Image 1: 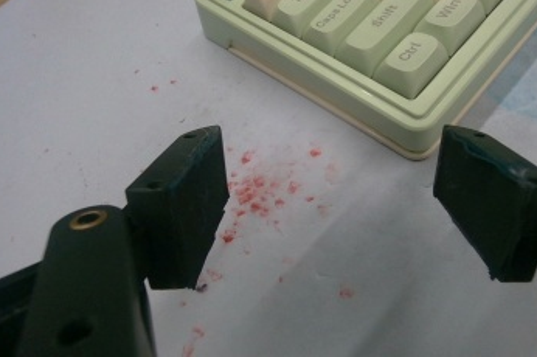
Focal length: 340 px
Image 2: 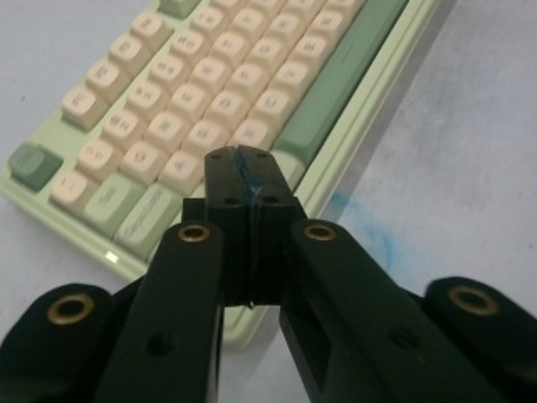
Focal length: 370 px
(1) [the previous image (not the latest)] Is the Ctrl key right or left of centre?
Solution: right
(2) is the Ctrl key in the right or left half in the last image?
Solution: left
